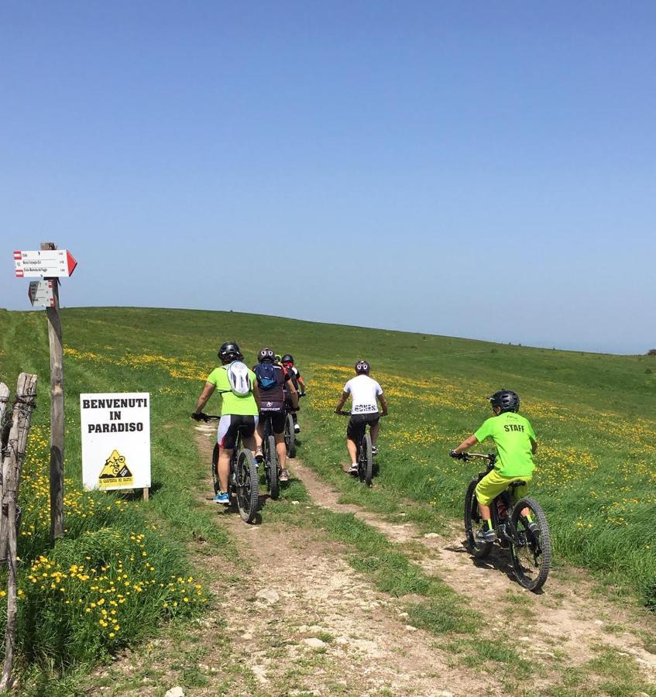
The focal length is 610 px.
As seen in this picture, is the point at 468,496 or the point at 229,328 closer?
the point at 468,496

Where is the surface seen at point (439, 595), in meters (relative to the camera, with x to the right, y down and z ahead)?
(1.27, 2.82, 6.93)

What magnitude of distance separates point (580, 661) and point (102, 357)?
29.2 meters

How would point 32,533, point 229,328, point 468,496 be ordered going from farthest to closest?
point 229,328
point 468,496
point 32,533

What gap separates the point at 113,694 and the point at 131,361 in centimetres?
2768

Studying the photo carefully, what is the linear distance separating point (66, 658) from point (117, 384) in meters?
19.5

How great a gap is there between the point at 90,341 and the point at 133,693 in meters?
36.4

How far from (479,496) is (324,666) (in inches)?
135

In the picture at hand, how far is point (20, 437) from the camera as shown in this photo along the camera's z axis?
5.31 meters

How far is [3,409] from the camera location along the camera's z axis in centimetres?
565

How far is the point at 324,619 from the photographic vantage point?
6156mm

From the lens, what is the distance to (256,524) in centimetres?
941

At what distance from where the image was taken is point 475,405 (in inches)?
1208

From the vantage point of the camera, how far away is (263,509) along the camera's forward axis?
10.1 metres

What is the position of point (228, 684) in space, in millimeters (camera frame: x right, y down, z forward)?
(-804, 2703, 4898)

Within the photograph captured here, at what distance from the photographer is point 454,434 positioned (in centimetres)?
1945

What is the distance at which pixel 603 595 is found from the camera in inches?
279

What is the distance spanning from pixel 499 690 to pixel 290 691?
5.53 ft

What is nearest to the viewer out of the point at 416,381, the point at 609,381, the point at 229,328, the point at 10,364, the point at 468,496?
the point at 468,496

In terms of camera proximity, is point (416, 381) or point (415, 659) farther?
point (416, 381)

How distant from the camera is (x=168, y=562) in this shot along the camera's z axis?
6707mm

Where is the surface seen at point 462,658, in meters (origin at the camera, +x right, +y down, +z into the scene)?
(1.20, 2.75, 5.40)

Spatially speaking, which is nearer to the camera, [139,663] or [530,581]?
[139,663]
